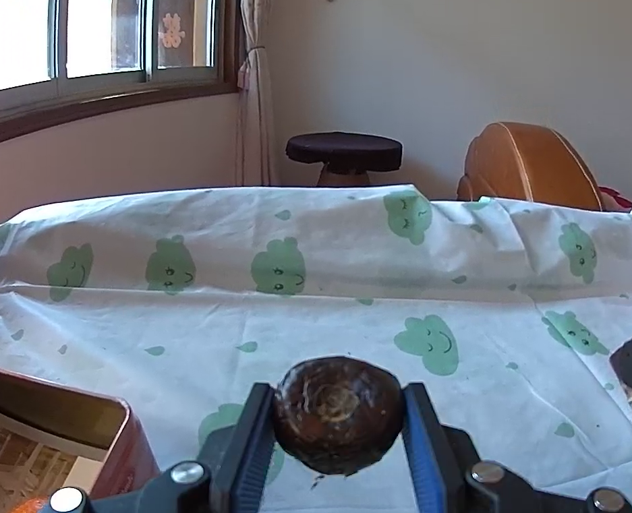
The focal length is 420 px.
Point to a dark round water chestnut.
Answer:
[337,412]

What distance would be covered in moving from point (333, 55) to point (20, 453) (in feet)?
8.206

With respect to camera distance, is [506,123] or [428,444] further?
[506,123]

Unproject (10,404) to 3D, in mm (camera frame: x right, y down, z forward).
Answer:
(-173, 78, 173)

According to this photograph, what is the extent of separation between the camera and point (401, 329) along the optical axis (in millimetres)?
289

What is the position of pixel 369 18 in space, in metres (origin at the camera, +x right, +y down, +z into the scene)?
(0.294, -1.418, 2.140)

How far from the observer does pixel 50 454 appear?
0.168 metres

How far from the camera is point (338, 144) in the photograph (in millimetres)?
2034

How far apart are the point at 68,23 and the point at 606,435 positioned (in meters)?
1.709

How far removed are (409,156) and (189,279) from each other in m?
2.266

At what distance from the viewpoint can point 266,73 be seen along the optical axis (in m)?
2.193

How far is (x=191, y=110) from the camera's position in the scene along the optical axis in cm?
183.5

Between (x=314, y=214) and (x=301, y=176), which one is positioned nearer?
(x=314, y=214)

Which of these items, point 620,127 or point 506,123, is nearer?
point 506,123

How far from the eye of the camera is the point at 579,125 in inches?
79.93

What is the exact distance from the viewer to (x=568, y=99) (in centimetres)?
199.4

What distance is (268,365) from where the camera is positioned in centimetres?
24.8

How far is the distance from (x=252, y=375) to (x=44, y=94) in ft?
4.416
